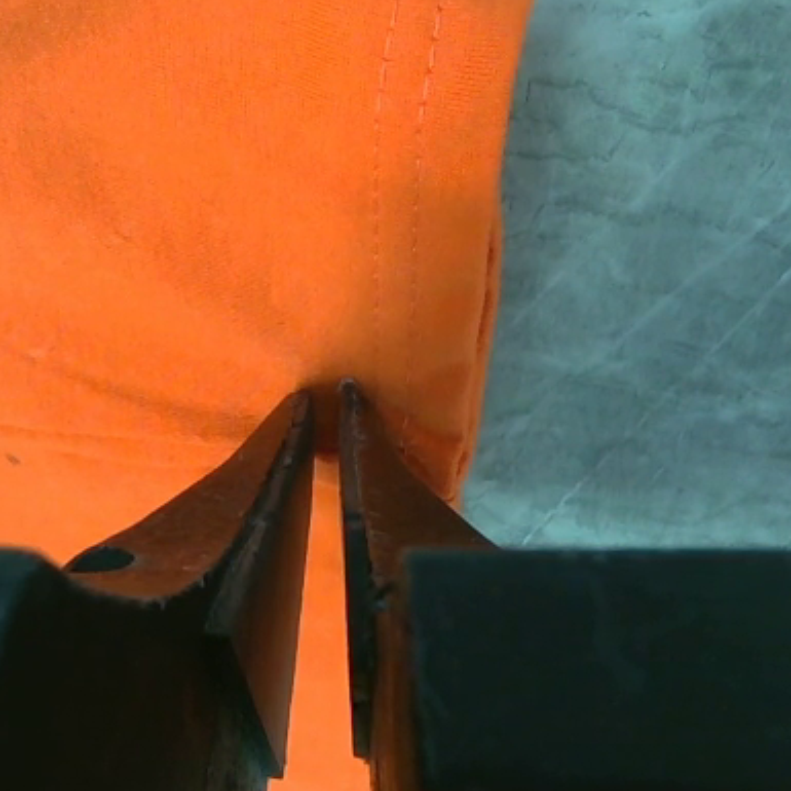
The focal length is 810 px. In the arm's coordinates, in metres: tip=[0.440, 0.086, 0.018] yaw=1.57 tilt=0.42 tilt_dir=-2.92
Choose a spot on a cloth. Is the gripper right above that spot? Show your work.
Cloth: at (46, 192)
Spot straight below the gripper: (324, 412)
Error right in the picture ≈ -0.046 m
Error up in the picture ≈ 0.041 m
Picture right, in the arm's axes = (cos(yaw), sin(yaw)) = (cos(1.57), sin(1.57)) = (0.001, 1.000)
Picture up, in the arm's axes = (-sin(yaw), cos(yaw)) = (-1.000, 0.001)
Move = error right × picture right + error up × picture up = -0.046 × (0.001, 1.000) + 0.041 × (-1.000, 0.001) = (-0.041, -0.046) m
Target = tip + move = (0.440, 0.086) + (-0.041, -0.046) = (0.399, 0.040) m
Length of the move = √((-0.041)² + (-0.046)²) = 0.062 m
Lined up (within 0.02 m)? 0.062 ≥ 0.02, so no
